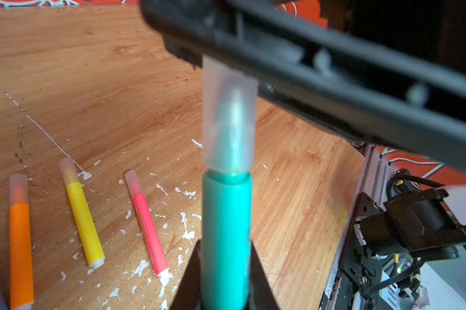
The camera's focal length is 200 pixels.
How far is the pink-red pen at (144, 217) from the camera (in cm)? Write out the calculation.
Real span: about 12.8 cm
Edge pixels: (129, 171), (162, 271)
Span in the image = sqrt((162 - 129)^2 + (271 - 171)^2) = 105 px
Depth = focal length * real span / span in the image = 200 * 12.8 / 105 = 24.4 cm
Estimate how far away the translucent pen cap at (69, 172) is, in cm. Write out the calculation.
Real span: about 3.3 cm
Edge pixels: (65, 157), (72, 182)
Span in the image = sqrt((72 - 65)^2 + (182 - 157)^2) = 26 px
Depth = focal length * real span / span in the image = 200 * 3.3 / 26 = 25.4 cm
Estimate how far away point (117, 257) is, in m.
0.234
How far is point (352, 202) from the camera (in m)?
0.432
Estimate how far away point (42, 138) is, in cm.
27.4
